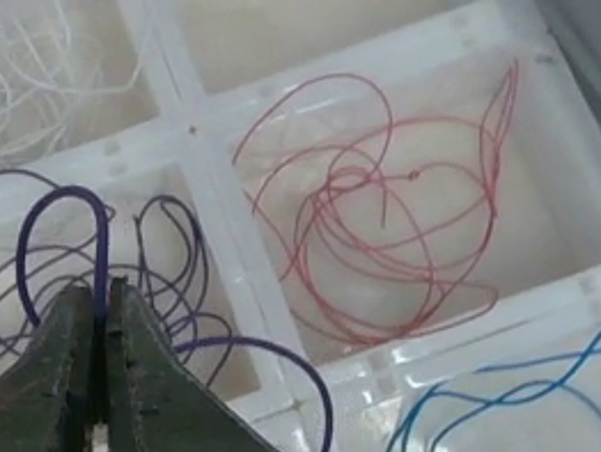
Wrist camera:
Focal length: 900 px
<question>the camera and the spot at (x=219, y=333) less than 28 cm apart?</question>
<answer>no</answer>
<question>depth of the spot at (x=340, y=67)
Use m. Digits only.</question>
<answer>0.389</answer>
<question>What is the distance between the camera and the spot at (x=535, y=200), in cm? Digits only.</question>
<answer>46.7</answer>
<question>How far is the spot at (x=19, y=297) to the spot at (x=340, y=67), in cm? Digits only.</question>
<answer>18.9</answer>
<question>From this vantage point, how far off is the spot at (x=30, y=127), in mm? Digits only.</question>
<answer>447</answer>
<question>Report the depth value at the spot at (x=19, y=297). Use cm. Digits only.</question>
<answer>42.8</answer>
